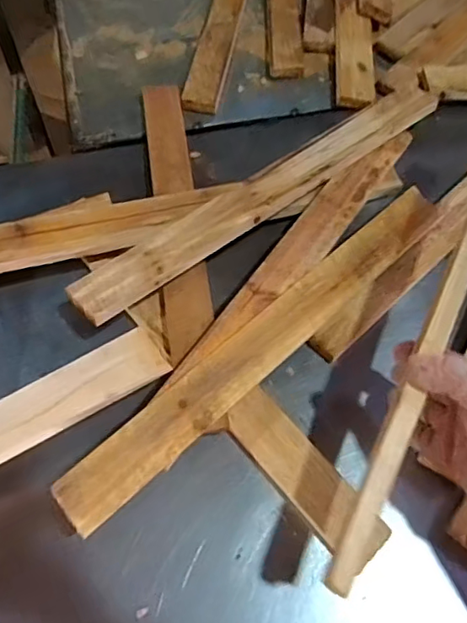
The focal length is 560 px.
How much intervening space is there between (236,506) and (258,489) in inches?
1.01

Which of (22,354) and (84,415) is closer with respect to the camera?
(84,415)

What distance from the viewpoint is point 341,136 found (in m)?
0.68

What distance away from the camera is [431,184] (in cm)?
72.7

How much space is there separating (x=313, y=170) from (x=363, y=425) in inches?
11.55

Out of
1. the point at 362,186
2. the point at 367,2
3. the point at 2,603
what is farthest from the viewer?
the point at 367,2

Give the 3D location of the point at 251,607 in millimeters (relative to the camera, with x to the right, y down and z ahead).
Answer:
(16, 258, 485)

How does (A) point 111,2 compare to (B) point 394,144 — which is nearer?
(B) point 394,144

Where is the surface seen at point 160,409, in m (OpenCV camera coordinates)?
(-0.063, 0.084, 0.479)

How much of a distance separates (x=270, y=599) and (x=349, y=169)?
472mm

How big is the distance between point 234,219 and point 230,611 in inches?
14.96

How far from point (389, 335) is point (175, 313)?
9.27 inches

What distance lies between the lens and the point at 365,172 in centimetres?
67.1

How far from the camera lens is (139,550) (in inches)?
19.93

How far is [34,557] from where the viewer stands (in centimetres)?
50.2

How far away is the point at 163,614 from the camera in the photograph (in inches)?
19.11

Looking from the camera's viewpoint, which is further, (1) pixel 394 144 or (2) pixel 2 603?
(1) pixel 394 144

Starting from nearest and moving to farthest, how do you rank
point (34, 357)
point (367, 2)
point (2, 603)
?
1. point (2, 603)
2. point (34, 357)
3. point (367, 2)

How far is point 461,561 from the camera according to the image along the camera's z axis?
504mm

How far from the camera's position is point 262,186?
2.032 ft

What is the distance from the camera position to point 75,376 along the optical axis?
50.0cm

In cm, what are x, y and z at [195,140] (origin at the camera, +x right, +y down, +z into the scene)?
(-5.2, -23.3, 75.5)

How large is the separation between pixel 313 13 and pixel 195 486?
0.73 metres
